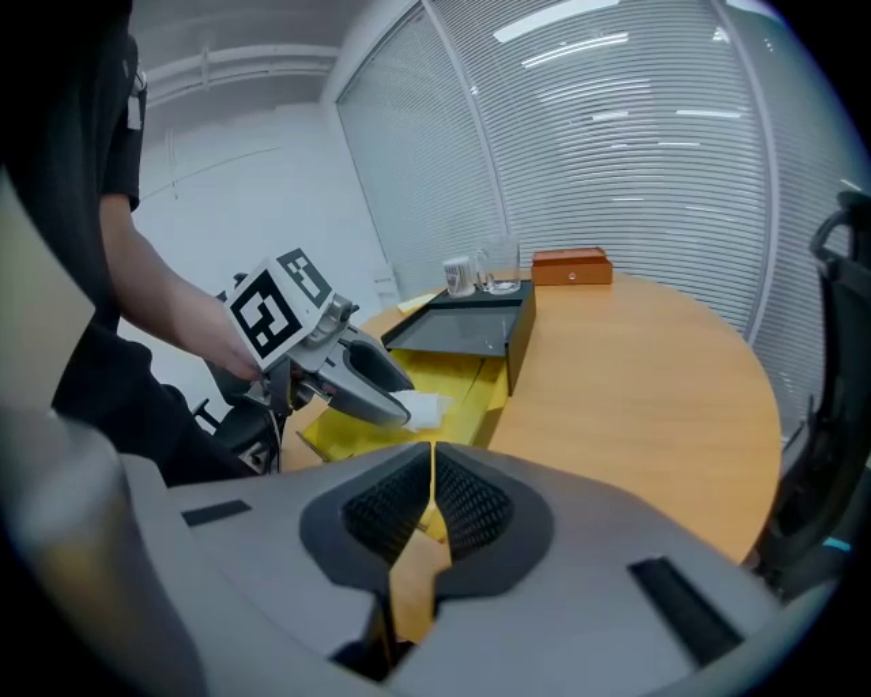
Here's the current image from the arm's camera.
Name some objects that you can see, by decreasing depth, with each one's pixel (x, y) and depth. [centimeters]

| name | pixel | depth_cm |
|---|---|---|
| brown wooden box | [584, 266] | 49.3 |
| glass cup | [498, 259] | 33.1 |
| black tray | [481, 324] | 31.0 |

